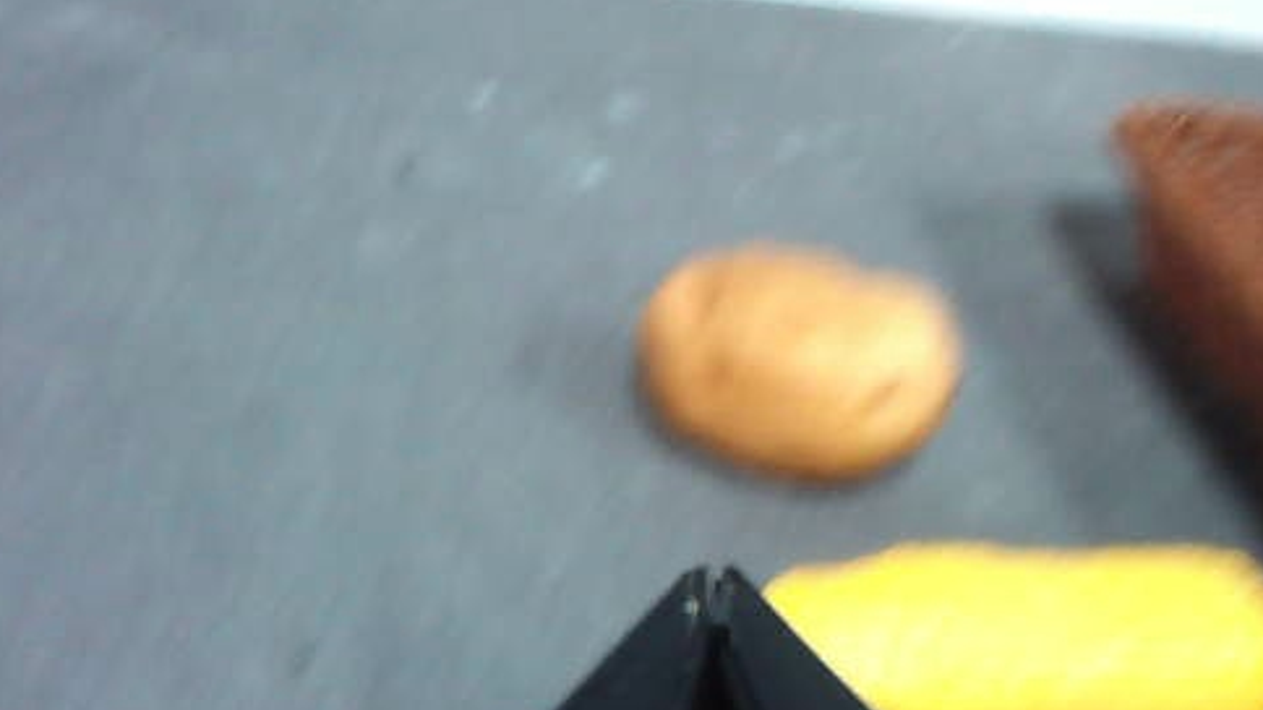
Can you estimate how wide the potato near (797, 361) actually is? Use a full sentence. -> Measured across, the potato near (797, 361) comes to 9.2cm.
How far do you reckon the corn cob near (1047, 648) is from the potato near (797, 361)? Use a full sentence. -> The Euclidean distance from the corn cob near (1047, 648) to the potato near (797, 361) measures 10.1cm.
For this image, determine the depth of the potato near (797, 361). Use a full sentence. -> The camera sees the potato near (797, 361) at a depth of 32.1cm.
What's the range from the camera to the corn cob near (1047, 648)? Use a full sentence. -> The depth at the corn cob near (1047, 648) is 26.2cm.
